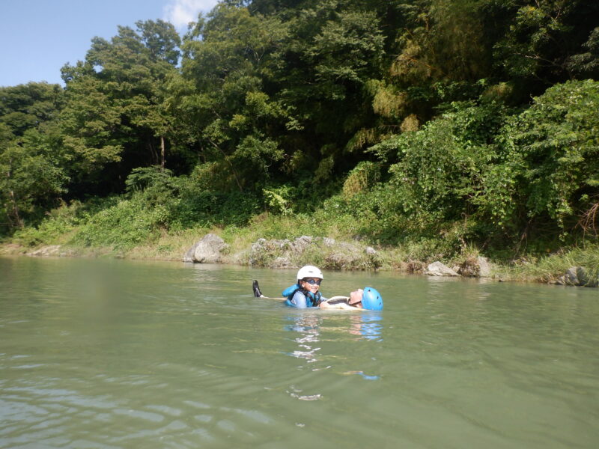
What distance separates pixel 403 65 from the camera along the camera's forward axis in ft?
63.7

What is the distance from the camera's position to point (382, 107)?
19547mm

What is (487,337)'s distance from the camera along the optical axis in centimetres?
516

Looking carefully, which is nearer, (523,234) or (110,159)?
(523,234)

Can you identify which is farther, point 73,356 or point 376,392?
point 73,356

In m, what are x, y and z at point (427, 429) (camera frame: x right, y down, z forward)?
(0.76, 1.22, 2.68)

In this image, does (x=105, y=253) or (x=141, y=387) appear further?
(x=105, y=253)

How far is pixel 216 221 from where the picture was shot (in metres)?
24.9

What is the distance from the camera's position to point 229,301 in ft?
26.0

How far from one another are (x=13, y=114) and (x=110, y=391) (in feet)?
164

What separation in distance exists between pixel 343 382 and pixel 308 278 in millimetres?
3762

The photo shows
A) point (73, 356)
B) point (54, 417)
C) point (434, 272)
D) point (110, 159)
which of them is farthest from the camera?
point (110, 159)

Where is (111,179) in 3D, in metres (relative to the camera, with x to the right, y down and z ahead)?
(-15.52, -3.73, 37.00)

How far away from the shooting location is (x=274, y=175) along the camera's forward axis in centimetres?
2542

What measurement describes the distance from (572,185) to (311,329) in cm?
901

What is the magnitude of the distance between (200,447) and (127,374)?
1.48 metres

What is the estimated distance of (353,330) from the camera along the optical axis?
18.2ft

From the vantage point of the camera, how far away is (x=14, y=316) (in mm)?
6230

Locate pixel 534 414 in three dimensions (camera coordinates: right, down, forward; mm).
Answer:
(1526, 1230, 2910)

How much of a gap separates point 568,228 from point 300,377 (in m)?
11.7

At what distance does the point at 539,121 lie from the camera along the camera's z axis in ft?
41.6

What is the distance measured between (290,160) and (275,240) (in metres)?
7.47

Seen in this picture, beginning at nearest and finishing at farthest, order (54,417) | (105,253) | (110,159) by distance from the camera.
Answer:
(54,417) < (105,253) < (110,159)
